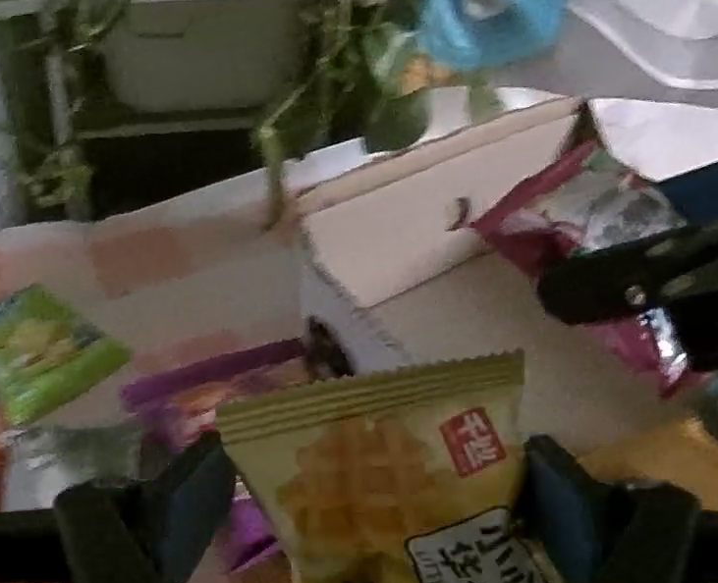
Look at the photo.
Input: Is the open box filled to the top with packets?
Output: No, much of the inside of the box is empty.
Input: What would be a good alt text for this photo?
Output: A robot gripper's black fingers around a yellow snack packet, with an open box, other colourful packets and a trailing green plant behind.
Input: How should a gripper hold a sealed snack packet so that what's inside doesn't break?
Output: Grip it gently, preferably by its sealed edge, so the contents aren't crushed.
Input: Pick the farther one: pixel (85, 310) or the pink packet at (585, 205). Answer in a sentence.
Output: Between pixel (85, 310) and the pink packet at (585, 205), the one lying at greater depth is pixel (85, 310).
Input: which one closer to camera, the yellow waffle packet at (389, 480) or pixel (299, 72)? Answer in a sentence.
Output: Measured from the camera, the closer of the yellow waffle packet at (389, 480) and pixel (299, 72) is the yellow waffle packet at (389, 480).
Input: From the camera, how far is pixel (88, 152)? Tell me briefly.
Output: Pixel (88, 152) lies at roughly 0.626 m from the camera.
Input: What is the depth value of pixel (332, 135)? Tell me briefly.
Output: The camera sees pixel (332, 135) at a depth of 0.438 m.
